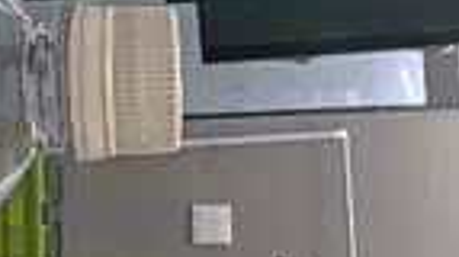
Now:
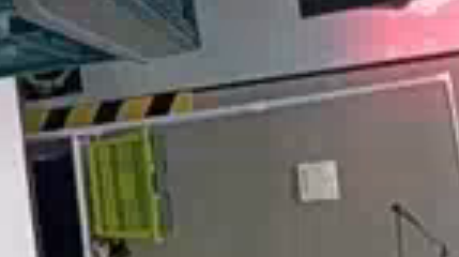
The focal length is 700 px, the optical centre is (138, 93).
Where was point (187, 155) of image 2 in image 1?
[84, 186]
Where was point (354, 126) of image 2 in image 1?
[252, 173]
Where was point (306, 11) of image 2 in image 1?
[206, 57]
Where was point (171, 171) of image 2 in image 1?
[65, 201]
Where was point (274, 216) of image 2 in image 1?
[164, 256]
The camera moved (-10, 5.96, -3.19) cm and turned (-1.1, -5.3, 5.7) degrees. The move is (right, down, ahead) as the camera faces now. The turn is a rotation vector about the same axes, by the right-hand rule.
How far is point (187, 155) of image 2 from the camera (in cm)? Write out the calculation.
Match in image 1: (84, 186)
Lens distortion: small
Corrected for the turn = (84, 186) rotated by (1.1, 5.3, -5.7) degrees = (158, 174)
Disparity in x = 158 - 187 = -29 px
Pixels from centre = 158 - 138 = 20 px
Depth = (focal length * move right - pixels from centre * move ahead) / disparity = (700 * (-10) - 20 * (-3.19)) / (-29) = (-7000 - (-63.8)) / (-29) = -6936.2 / (-29) = 239.2 cm
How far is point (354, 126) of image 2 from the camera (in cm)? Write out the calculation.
Match in image 1: (252, 173)
Lens distortion: small
Corrected for the turn = (252, 173) rotated by (1.1, 5.3, -5.7) degrees = (326, 146)
Disparity in x = 326 - 354 = -28 px
Pixels from centre = 326 - 138 = 188 px
Depth = (focal length * move right - pixels from centre * move ahead) / disparity = (700 * (-10) - 188 * (-3.19)) / (-28) = (-7000 - (-599.72)) / (-28) = -6400.28 / (-28) = 228.6 cm
